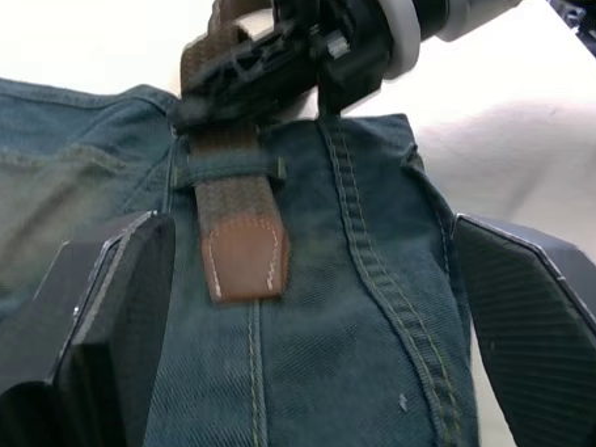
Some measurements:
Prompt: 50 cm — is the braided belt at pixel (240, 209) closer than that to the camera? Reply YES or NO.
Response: YES.

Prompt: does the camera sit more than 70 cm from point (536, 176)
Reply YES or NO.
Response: NO.

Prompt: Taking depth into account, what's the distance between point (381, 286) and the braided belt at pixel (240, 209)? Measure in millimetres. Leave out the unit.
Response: 70

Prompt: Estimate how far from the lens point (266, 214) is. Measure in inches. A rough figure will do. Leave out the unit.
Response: 9

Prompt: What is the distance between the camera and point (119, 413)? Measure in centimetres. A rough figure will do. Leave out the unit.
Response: 6

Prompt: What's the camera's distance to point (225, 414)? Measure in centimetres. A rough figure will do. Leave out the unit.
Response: 17

